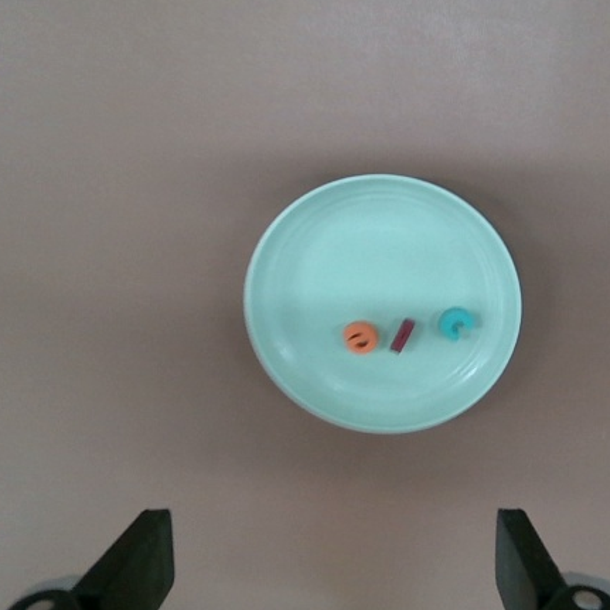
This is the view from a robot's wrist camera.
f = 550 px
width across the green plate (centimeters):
19.8
